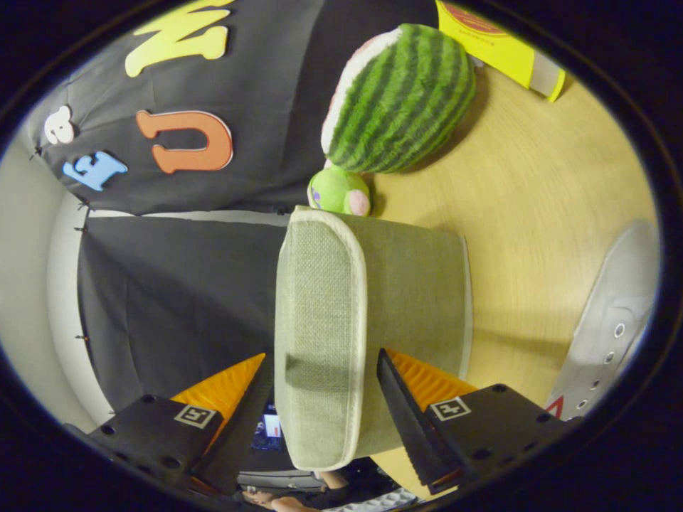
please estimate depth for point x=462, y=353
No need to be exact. 19 cm
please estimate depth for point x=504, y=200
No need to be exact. 18 cm
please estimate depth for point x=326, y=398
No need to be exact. 13 cm
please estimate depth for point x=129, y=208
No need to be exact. 83 cm
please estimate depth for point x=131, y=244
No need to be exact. 79 cm
